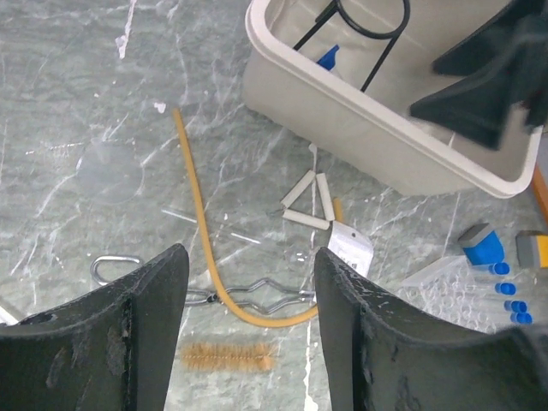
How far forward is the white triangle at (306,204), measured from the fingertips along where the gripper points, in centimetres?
I'd say 19.1 centimetres.
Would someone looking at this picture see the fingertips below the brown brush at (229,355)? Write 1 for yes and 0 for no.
0.
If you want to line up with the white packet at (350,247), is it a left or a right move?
Pretty sure it's right.
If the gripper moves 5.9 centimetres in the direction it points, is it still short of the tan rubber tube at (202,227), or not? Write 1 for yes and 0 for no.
1
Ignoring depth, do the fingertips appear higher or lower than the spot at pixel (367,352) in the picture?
In the picture, the fingertips appear higher than the spot at pixel (367,352).
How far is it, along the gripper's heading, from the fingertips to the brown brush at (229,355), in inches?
I'd say 1.3 inches.
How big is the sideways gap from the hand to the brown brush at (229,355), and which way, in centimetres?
Just about 2.9 centimetres left.
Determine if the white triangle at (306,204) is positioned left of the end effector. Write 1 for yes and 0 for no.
0
